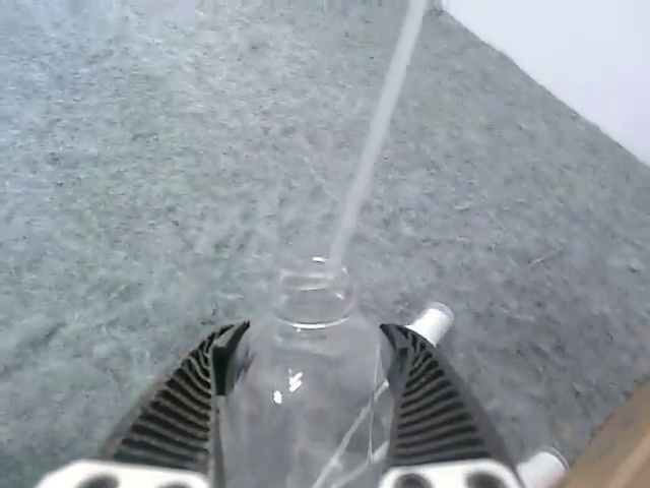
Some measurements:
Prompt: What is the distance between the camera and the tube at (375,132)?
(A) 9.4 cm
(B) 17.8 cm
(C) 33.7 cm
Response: C

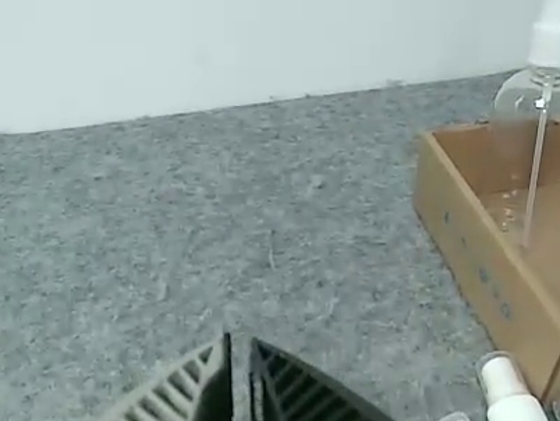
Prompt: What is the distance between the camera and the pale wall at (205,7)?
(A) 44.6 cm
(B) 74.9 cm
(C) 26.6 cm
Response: A

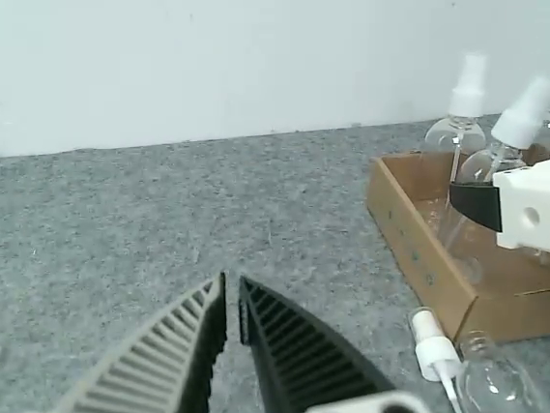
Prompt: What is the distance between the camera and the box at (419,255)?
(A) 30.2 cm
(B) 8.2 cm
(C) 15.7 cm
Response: A

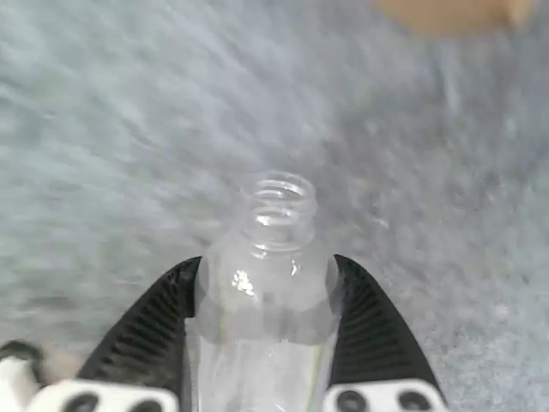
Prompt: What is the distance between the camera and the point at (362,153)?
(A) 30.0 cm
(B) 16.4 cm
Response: B

